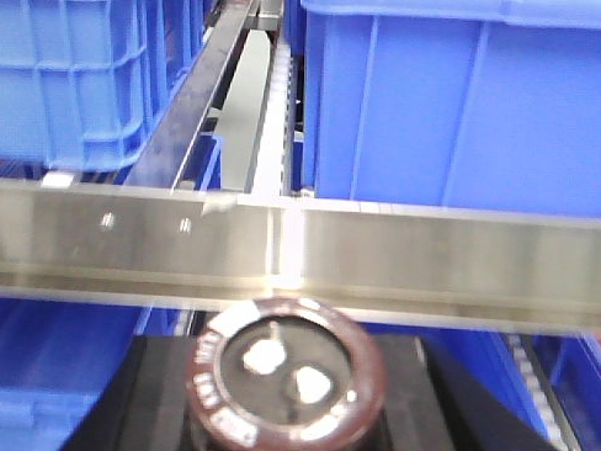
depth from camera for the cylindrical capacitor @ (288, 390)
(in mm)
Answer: Roughly 86 mm from the viewpoint.
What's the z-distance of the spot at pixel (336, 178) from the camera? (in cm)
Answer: Roughly 42.7 cm from the viewpoint.
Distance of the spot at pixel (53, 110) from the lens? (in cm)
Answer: Looks like 44.2 cm.
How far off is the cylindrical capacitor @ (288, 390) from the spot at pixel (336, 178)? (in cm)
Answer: ~34.6 cm
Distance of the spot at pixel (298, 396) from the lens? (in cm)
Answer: About 8.5 cm from the camera.
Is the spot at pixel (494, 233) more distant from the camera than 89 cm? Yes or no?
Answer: no
